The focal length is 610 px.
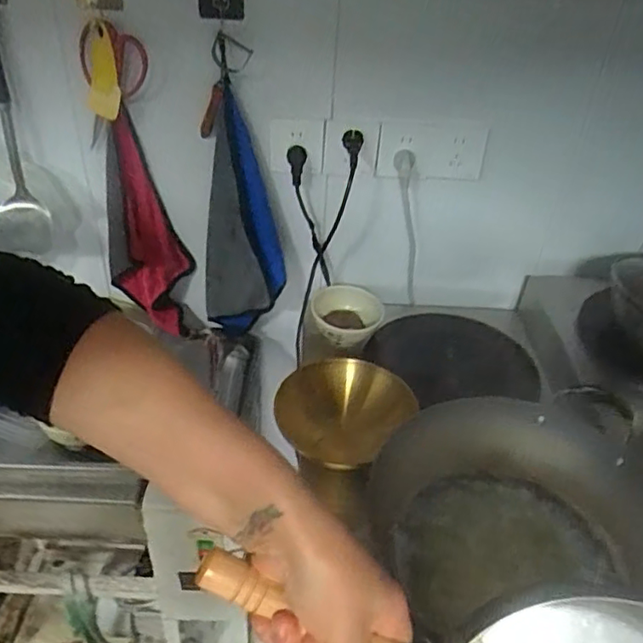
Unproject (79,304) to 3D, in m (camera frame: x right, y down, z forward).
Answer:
(-0.161, -0.012, 0.403)

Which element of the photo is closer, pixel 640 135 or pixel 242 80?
pixel 242 80

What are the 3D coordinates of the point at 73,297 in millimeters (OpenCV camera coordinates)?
(-165, -16, 403)

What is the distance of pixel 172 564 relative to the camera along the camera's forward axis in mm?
1040

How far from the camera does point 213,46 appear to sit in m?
0.876

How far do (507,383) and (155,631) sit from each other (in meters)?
0.929

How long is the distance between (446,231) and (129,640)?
1.076 metres

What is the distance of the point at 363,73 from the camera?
904 mm

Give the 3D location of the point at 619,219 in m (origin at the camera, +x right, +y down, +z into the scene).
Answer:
(0.559, -0.192, 1.137)

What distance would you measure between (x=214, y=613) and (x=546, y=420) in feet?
2.396

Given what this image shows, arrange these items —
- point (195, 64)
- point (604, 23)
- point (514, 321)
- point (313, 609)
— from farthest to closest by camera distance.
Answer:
point (514, 321) → point (604, 23) → point (195, 64) → point (313, 609)

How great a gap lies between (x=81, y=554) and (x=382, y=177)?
120.8 cm

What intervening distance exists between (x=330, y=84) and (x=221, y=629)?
114.7 cm

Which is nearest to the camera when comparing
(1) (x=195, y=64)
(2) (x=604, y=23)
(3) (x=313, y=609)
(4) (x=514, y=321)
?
(3) (x=313, y=609)

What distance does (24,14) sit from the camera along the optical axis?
84.9 cm

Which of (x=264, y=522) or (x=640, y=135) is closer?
(x=264, y=522)

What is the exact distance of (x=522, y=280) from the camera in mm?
1144

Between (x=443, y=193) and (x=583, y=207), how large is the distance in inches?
11.78

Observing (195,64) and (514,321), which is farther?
(514,321)

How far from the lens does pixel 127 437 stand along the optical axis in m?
0.388

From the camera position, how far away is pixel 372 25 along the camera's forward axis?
0.853 metres

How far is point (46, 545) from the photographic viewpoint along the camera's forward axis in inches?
59.01

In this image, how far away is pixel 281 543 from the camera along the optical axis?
1.180 feet
